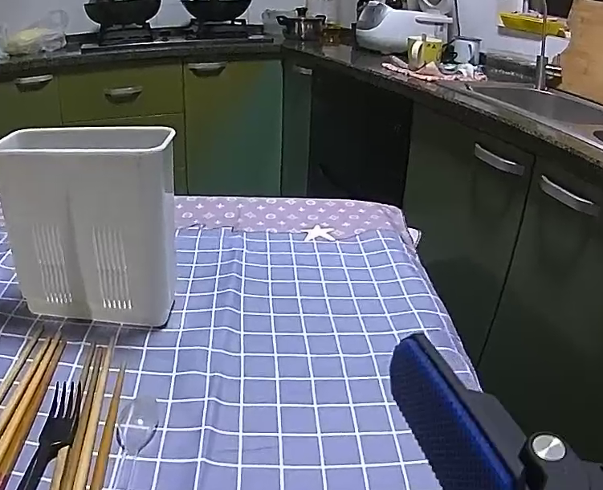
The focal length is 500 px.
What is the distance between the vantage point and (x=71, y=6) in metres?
1.887

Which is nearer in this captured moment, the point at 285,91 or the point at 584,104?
the point at 584,104

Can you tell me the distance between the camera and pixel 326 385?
1.180 feet

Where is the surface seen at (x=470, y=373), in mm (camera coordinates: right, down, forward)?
(140, 103, 377)

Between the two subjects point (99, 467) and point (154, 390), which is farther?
point (154, 390)

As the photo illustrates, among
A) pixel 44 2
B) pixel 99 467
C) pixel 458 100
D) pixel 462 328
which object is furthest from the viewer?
pixel 44 2

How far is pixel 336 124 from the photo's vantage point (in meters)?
1.534

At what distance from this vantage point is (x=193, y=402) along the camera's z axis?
0.331 m

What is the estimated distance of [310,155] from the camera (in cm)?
177.3

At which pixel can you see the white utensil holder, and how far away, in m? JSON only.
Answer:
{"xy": [91, 223], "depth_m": 0.349}

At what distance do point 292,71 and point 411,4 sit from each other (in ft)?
1.984

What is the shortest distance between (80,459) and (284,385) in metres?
0.155

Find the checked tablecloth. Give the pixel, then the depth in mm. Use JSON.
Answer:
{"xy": [308, 400], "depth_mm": 346}

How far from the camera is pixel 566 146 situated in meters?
0.717

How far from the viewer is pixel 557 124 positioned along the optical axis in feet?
2.693

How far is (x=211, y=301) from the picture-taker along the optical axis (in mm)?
443

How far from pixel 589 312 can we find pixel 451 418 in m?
0.767

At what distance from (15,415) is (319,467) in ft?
0.685

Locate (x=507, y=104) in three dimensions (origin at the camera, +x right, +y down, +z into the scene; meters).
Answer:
(0.448, -0.279, 0.955)
